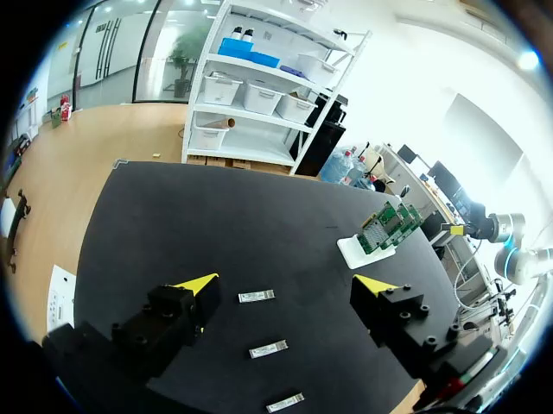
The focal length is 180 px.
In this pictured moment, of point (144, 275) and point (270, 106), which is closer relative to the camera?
point (144, 275)

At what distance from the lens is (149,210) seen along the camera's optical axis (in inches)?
10.33

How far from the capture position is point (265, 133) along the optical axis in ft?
6.373

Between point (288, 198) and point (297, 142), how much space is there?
5.391 feet

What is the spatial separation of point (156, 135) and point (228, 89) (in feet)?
3.428

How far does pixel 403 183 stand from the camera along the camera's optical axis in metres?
2.853

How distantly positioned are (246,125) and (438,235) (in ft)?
9.195

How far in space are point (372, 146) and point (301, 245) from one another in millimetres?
2869

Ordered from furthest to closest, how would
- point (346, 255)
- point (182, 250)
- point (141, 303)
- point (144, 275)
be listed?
point (346, 255), point (182, 250), point (144, 275), point (141, 303)

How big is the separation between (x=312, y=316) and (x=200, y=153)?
5.003 ft

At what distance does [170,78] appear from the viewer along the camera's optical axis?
1.927 meters

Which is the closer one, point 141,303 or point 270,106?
point 141,303

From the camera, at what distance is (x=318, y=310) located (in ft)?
0.914

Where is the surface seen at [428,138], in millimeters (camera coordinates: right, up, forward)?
(2605, 1325, 2352)

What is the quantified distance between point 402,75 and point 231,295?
10.001ft

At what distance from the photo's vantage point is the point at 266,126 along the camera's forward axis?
1876 mm

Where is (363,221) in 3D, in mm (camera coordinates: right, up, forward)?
(245, -32, 533)

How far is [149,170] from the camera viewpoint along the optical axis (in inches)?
12.38

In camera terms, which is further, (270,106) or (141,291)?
(270,106)

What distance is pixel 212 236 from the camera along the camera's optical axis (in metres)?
0.293

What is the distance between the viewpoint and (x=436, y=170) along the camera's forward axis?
2.072 meters

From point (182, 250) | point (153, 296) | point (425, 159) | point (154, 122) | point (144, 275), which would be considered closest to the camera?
point (153, 296)

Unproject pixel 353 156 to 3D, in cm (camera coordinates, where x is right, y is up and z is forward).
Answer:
(91.1, 72.4, 222.0)
